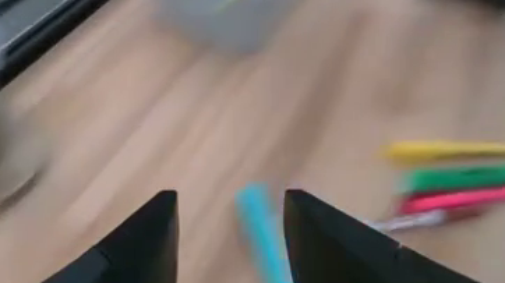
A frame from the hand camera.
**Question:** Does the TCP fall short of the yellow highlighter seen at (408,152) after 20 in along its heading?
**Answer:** No

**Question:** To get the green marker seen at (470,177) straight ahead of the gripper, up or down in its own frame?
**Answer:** For pointing at the green marker seen at (470,177), the required vertical shift in the tool frame is down.

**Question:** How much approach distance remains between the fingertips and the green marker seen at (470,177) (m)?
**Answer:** Looks like 0.250 m.

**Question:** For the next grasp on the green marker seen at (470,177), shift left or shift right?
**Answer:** right

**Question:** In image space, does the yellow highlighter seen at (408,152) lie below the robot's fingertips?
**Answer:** No.

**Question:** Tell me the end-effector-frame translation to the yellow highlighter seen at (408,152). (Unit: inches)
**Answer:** It's 7.2 in to the right, 3.9 in down and 11.1 in forward.

